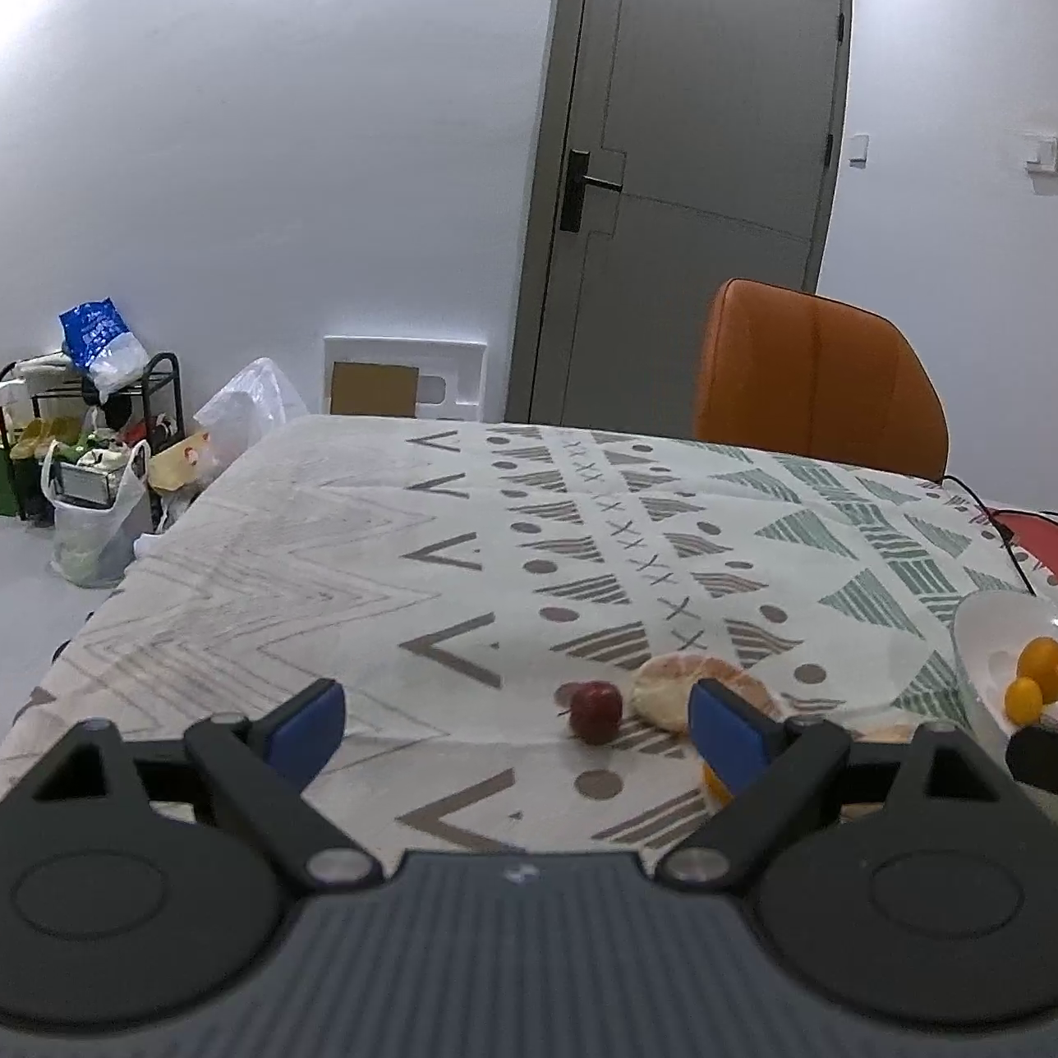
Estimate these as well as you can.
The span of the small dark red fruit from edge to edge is 20 mm.
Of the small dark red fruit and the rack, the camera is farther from the rack.
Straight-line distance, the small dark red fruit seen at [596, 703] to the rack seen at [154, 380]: 1731 mm.
